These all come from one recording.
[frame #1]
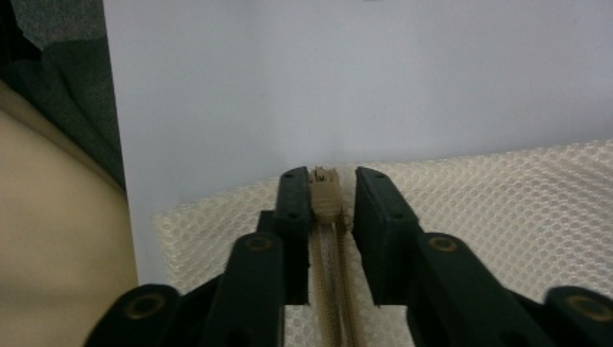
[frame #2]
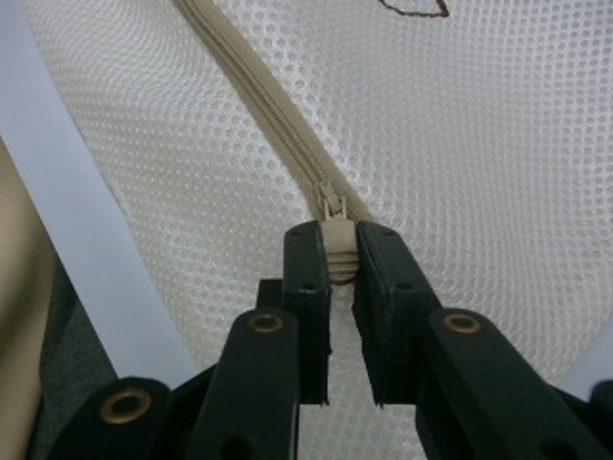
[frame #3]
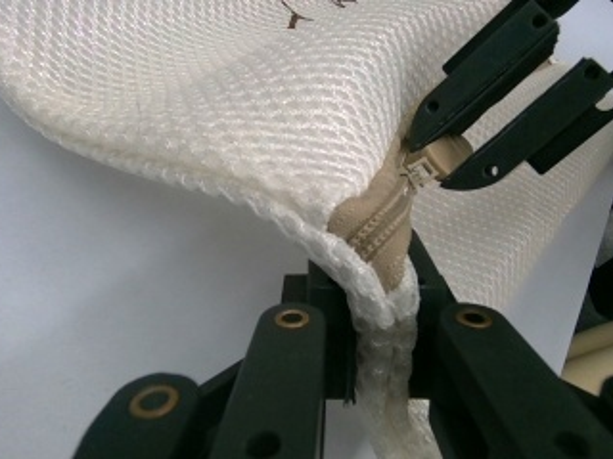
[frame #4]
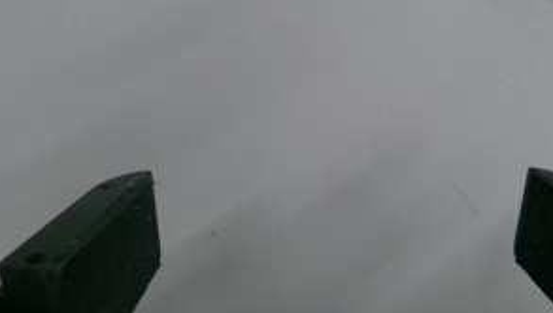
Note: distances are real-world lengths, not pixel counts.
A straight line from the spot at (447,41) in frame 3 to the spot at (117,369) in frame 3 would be 0.13 m long.
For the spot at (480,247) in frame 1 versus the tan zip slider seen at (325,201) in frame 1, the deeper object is the spot at (480,247) in frame 1.
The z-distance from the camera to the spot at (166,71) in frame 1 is 0.14 m.
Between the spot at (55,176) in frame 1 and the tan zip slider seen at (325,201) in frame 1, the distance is 0.17 m.
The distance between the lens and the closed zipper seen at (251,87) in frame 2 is 0.13 m.
